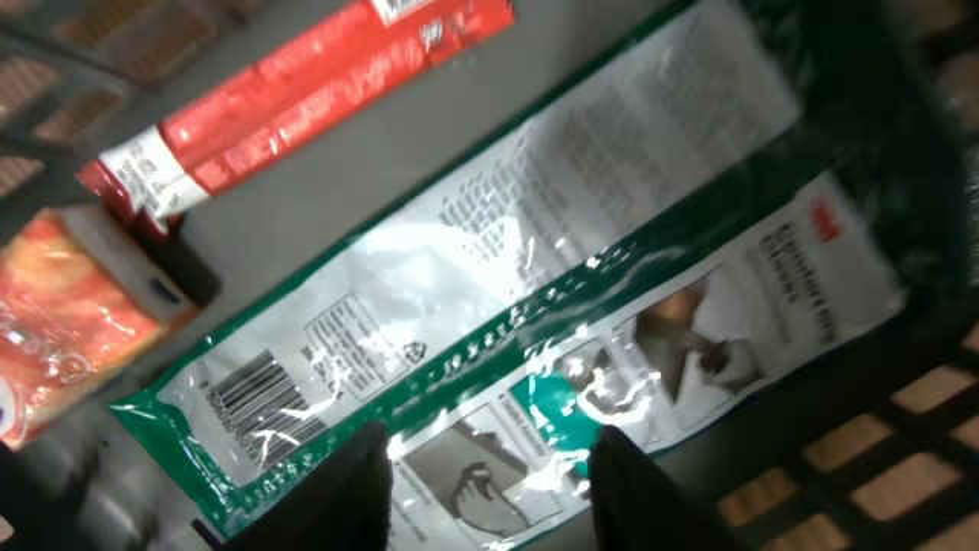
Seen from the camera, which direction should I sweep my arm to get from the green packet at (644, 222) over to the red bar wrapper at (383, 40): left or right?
left
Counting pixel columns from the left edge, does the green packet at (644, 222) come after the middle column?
yes
